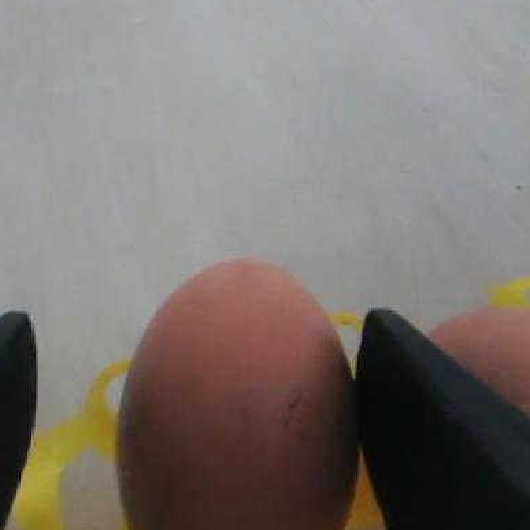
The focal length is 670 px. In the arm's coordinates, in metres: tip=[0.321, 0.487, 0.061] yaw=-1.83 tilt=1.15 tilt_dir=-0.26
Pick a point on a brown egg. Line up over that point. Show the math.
Brown egg: pixel (237, 397)
Spot straight below the gripper: (197, 356)
Error right in the picture ≈ 0.006 m
Error up in the picture ≈ -0.015 m
Picture right, in the arm's axes = (cos(yaw), sin(yaw)) = (cos(-1.83), sin(-1.83)) = (-0.256, -0.967)
Picture up, in the arm's axes = (-sin(yaw), cos(yaw)) = (0.967, -0.256)
Move = error right · picture right + error up · picture up = 0.006 · (-0.256, -0.967) + (-0.015) · (0.967, -0.256) = (-0.016, -0.002) m
Goal = tip + move = (0.321, 0.487) + (-0.016, -0.002) = (0.305, 0.485) m
Length of the move = √((-0.016)² + (-0.002)²) = 0.016 m
Lined up before the move (within 0.02 m)? 0.016 < 0.02, so yes
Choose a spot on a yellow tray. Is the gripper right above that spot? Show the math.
Yellow tray: pixel (43, 473)
Spot straight below the gripper: (197, 356)
Error right in the picture ≈ -0.031 m
Error up in the picture ≈ -0.005 m
Picture right, in the arm's axes = (cos(yaw), sin(yaw)) = (cos(-1.83), sin(-1.83)) = (-0.256, -0.967)
Picture up, in the arm's axes = (-sin(yaw), cos(yaw)) = (0.967, -0.256)
Move = error right · picture right + error up · picture up = -0.031 · (-0.256, -0.967) + (-0.005) · (0.967, -0.256) = (0.003, 0.031) m
Goal = tip + move = (0.321, 0.487) + (0.003, 0.031) = (0.324, 0.518) m
Length of the move = √(0.003² + 0.031²) = 0.031 m
Lined up (within 0.02 m)? 0.031 ≥ 0.02, so no
